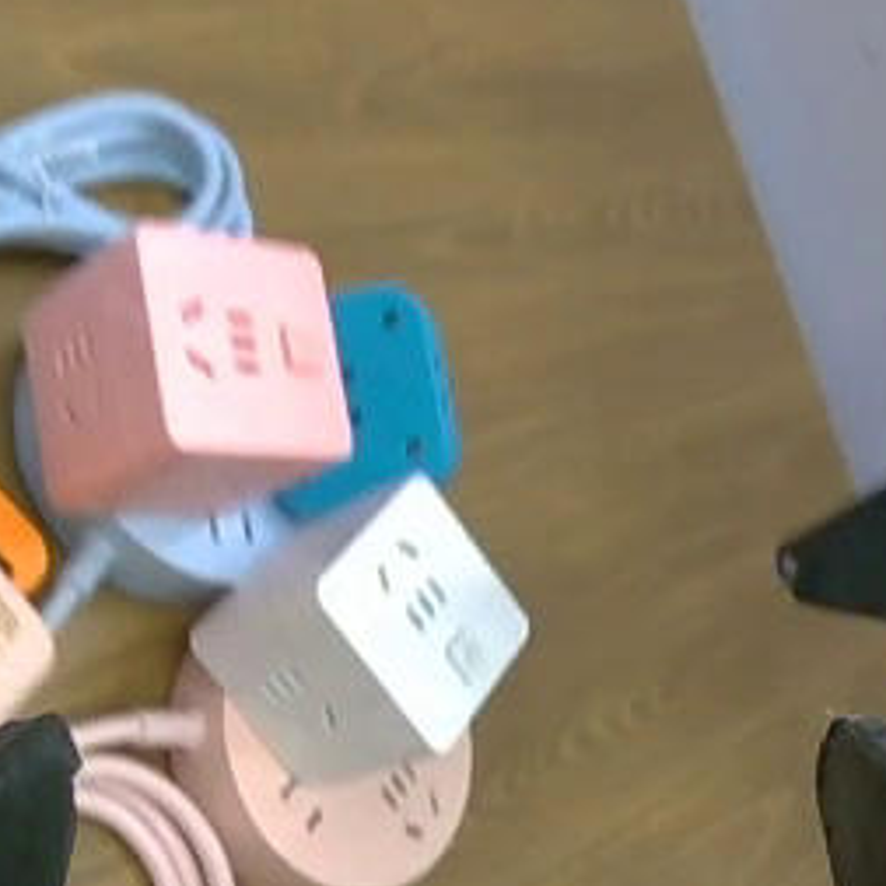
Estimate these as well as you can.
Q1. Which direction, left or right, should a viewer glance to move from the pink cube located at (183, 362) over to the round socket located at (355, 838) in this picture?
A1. Right.

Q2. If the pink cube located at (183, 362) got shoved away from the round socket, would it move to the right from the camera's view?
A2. No.

